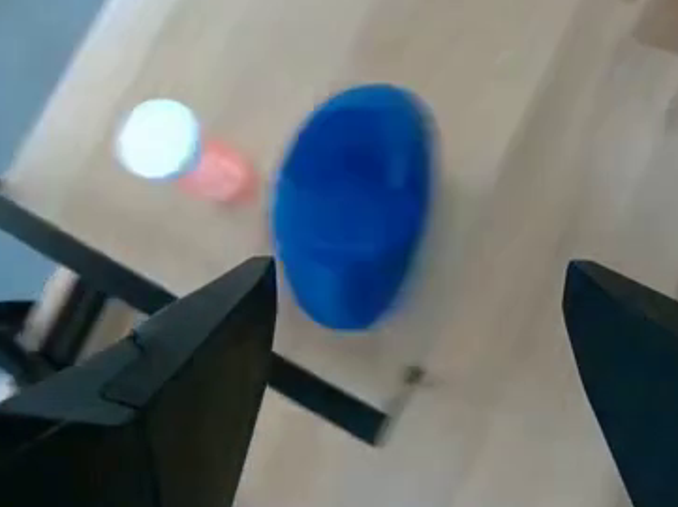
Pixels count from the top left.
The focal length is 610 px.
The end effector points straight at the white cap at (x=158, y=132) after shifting 81 millimeters to the left and 4 millimeters up.
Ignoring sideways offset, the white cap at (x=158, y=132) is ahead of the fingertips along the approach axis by 92 millimeters.
